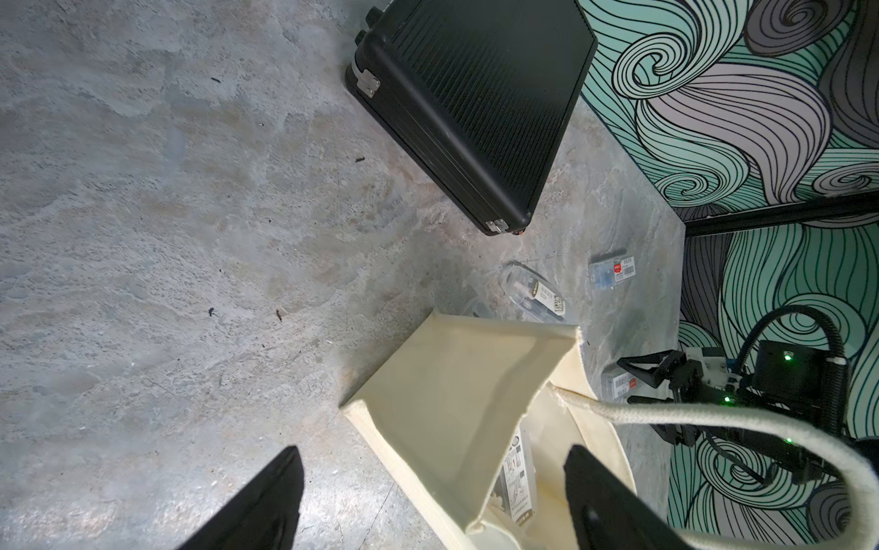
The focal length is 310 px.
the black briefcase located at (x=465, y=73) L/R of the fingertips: Right
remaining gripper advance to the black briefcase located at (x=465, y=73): 10.3in
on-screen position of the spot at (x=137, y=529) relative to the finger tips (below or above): Below
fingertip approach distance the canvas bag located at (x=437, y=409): 3.3in
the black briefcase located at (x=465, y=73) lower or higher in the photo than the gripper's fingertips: Higher
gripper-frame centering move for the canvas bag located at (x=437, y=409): 0.1in to the right, 2.9in down
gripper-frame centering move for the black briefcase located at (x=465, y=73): 1.1in to the right, 4.7in up
